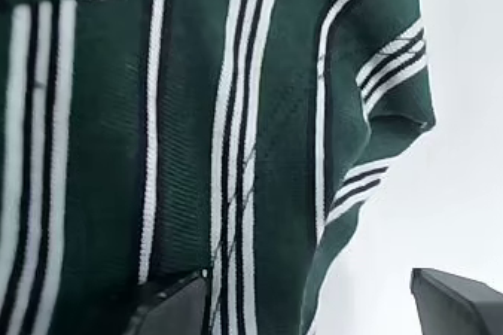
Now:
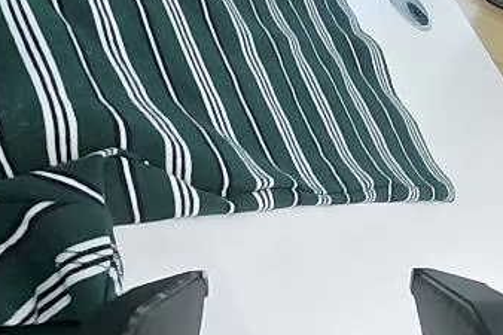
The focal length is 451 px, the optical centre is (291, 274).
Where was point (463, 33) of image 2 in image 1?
out of view
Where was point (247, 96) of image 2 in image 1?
out of view
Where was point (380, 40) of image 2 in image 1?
out of view
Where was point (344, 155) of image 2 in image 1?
out of view
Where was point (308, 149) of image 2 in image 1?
out of view
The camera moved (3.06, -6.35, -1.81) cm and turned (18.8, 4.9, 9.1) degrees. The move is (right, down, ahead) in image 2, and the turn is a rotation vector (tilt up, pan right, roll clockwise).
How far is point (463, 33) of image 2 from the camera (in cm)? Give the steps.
Same point in image 1: out of view, so can't triangulate
Depth by eye ≈ 47.9 cm
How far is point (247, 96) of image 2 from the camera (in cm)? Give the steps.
Same point in image 1: out of view, so can't triangulate
Depth by eye ≈ 23.0 cm
